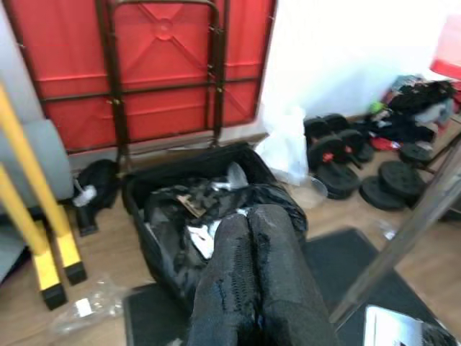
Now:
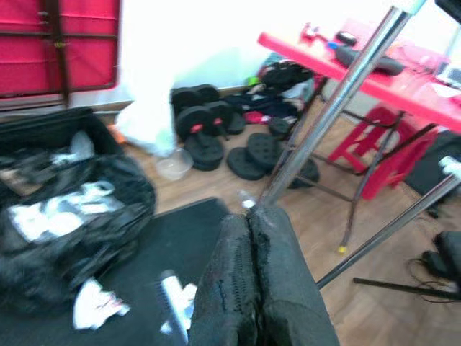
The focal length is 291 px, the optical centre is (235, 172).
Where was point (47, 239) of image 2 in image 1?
hidden
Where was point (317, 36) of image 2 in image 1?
out of view
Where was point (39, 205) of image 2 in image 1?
[208, 226]
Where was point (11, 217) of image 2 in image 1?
[190, 235]
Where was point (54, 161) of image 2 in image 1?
[215, 189]
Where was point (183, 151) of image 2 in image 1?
[316, 180]
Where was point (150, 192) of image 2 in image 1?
[302, 219]
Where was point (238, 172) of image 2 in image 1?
[375, 202]
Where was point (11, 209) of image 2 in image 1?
[189, 229]
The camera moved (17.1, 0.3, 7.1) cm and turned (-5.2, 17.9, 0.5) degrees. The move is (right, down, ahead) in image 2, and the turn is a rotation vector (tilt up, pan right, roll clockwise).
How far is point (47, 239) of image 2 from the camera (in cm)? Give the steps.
In image 1: hidden, so can't triangulate
Depth by eye ≈ 69.1 cm
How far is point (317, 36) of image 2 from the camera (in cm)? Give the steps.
In image 1: out of view, so can't triangulate
Depth by eye ≈ 83.6 cm
